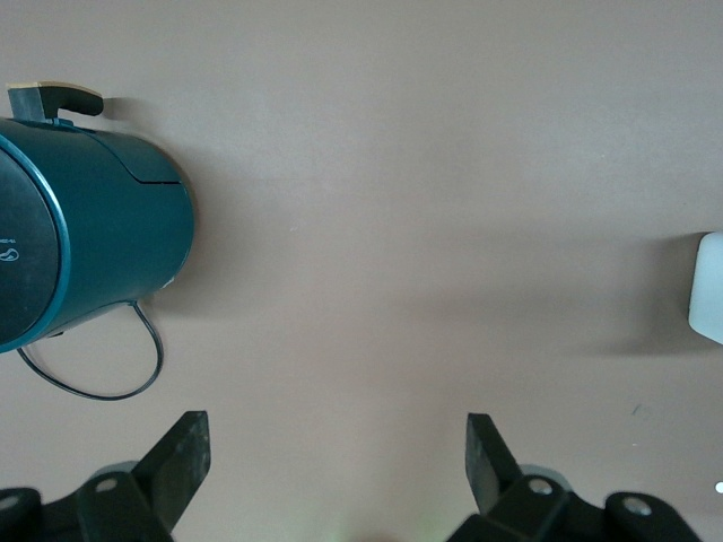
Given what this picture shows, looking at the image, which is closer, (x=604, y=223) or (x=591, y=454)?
(x=604, y=223)

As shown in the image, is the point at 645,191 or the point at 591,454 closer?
the point at 645,191

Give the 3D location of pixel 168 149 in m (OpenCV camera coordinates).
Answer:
(-0.267, -0.172, 0.592)

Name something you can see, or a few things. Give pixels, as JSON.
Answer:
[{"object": "bin", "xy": [710, 288]}]

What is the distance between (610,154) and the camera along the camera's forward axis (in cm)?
57.6

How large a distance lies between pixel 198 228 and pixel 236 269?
0.253 ft

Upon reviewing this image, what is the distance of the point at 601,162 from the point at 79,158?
0.61m

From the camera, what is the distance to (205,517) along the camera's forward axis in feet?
2.30

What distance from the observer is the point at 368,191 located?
595 millimetres

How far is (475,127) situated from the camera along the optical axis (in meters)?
0.57

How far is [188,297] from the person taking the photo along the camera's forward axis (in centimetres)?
63.2

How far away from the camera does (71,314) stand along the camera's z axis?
0.41 meters

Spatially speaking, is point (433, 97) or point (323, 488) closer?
point (433, 97)

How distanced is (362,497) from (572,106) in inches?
25.28

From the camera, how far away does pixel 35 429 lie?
0.68 m

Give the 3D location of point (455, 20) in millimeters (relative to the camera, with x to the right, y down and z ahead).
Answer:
(115, -323, 550)

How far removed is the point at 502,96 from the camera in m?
0.57

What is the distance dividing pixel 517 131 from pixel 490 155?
0.150ft
